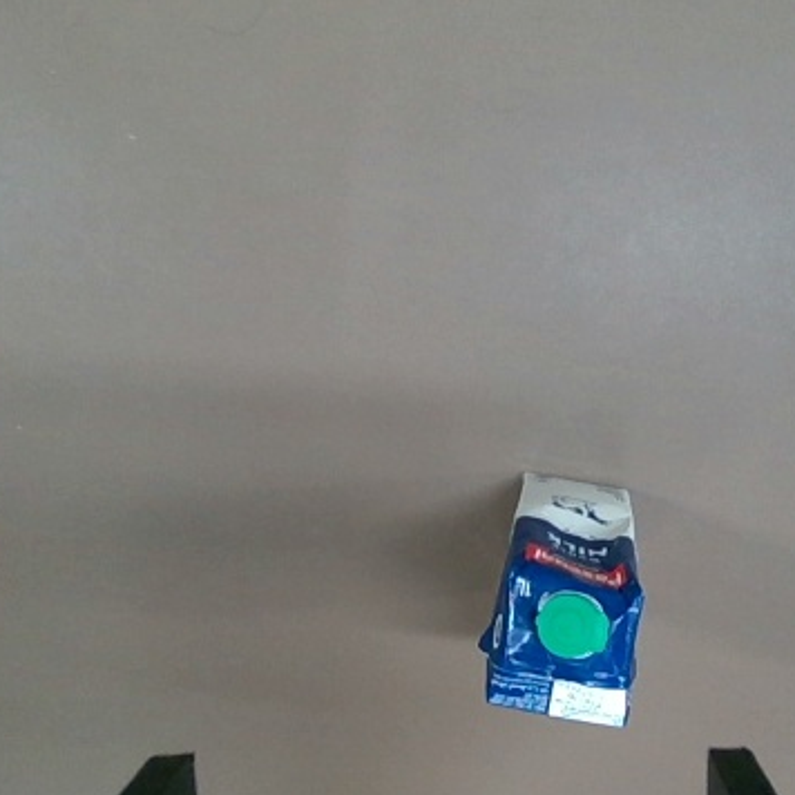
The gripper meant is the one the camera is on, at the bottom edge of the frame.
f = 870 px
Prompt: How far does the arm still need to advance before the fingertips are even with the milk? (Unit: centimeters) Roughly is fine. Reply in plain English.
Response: Along the tool axis, the milk sits beyond the tool tip by 25 centimetres.

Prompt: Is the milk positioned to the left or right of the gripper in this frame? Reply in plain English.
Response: To line up with the milk, the gripper must shift right.

